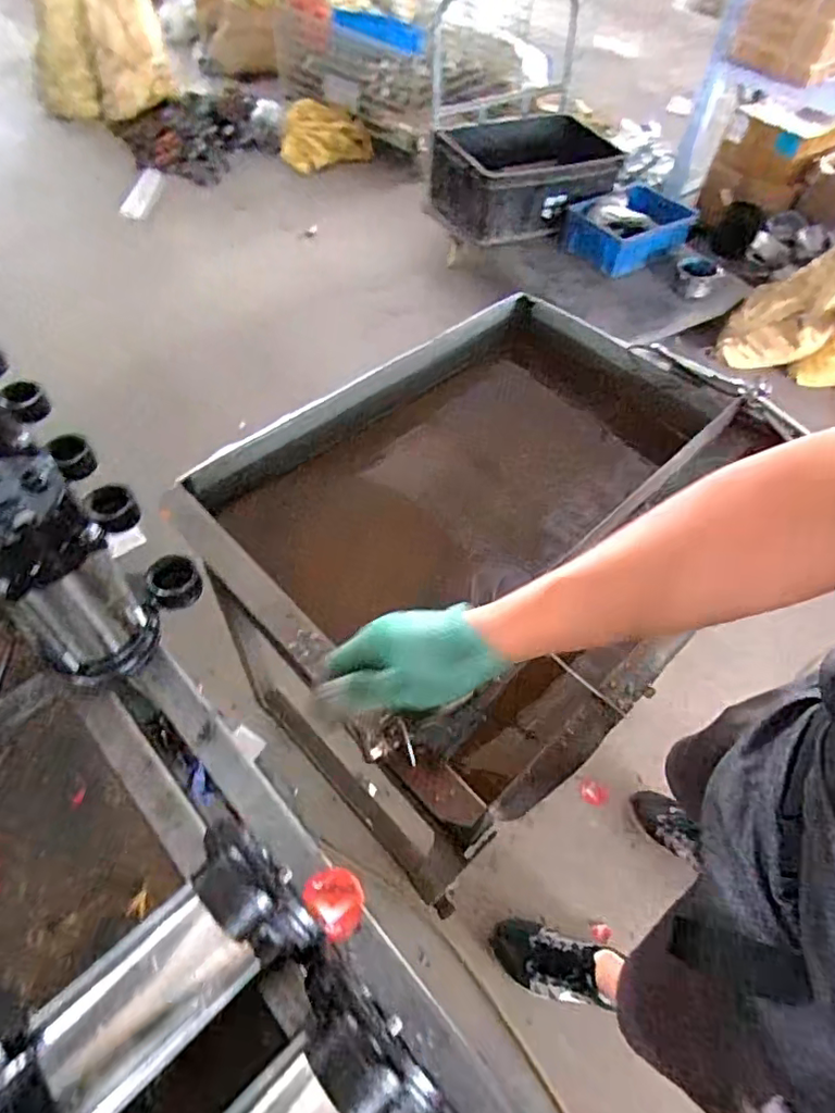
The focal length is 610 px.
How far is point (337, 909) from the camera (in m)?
0.518
